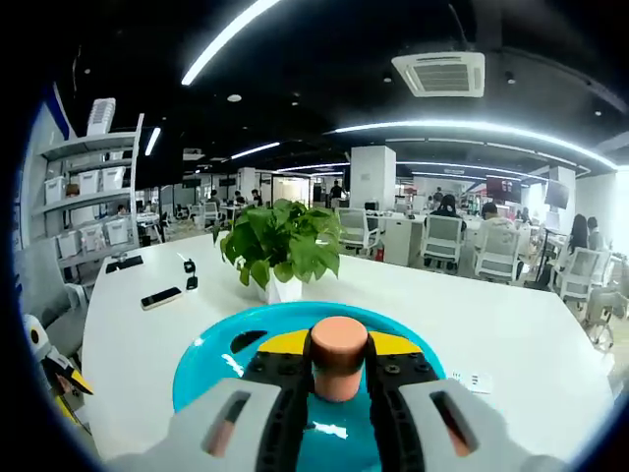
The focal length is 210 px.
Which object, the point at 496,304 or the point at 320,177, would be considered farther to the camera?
the point at 320,177

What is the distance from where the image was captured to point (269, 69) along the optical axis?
1.831 meters

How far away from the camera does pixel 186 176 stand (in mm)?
5222

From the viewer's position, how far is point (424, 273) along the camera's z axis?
0.837m

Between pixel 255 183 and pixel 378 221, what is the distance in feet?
12.344

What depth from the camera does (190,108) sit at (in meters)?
2.366

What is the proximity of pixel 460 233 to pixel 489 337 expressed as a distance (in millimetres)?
2138

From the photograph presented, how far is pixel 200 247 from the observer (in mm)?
1181

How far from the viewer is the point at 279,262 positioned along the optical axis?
0.488m

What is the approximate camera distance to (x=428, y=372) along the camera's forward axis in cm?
6.2

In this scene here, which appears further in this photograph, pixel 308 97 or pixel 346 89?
pixel 308 97

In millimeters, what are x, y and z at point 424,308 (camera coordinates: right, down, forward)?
(284, 207, 559)

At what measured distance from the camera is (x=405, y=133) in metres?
4.116

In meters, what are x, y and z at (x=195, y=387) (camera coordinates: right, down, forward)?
(-0.092, 0.100, 0.090)

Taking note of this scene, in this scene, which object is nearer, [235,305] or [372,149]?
[235,305]

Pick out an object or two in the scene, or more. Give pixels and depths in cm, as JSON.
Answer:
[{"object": "glossy teal lid", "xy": [211, 354], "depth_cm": 12.8}, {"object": "smooth peach cylinder block", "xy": [339, 354], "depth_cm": 9.6}]

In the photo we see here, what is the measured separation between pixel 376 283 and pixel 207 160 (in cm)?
648.7

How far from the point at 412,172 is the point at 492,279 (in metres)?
4.378
